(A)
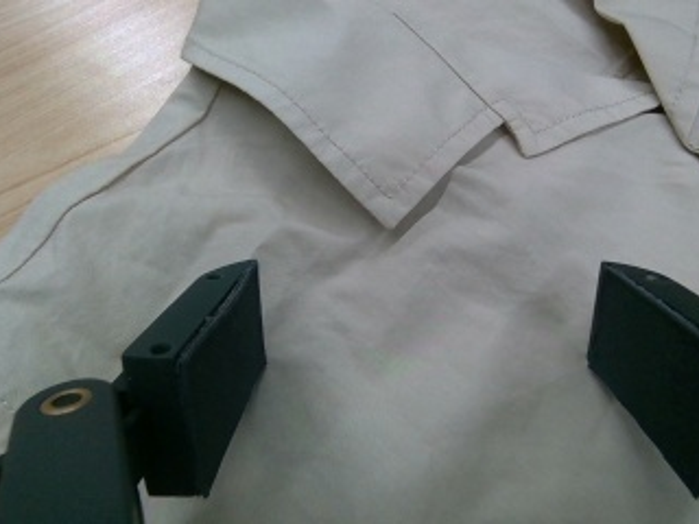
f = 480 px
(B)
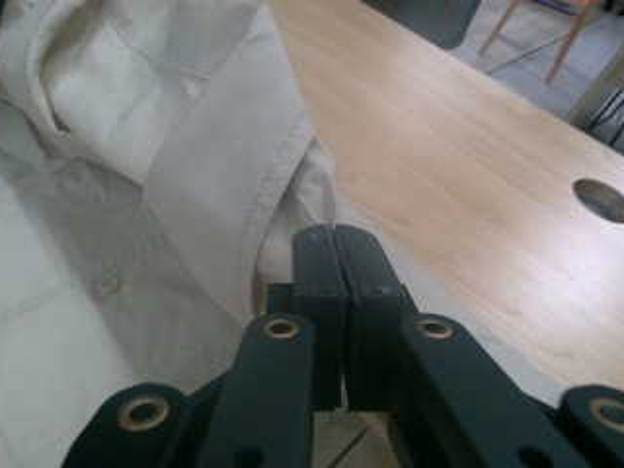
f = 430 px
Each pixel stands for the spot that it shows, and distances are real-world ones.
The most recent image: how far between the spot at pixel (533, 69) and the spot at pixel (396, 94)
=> 202.0 centimetres
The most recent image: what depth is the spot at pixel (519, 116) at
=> 40.7 centimetres
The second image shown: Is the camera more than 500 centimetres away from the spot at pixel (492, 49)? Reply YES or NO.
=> NO
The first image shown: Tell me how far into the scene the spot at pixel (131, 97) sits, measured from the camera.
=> 14.9 centimetres
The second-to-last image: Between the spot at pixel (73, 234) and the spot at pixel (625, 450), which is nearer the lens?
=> The spot at pixel (625, 450)
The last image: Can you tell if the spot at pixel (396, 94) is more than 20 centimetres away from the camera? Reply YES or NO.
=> YES
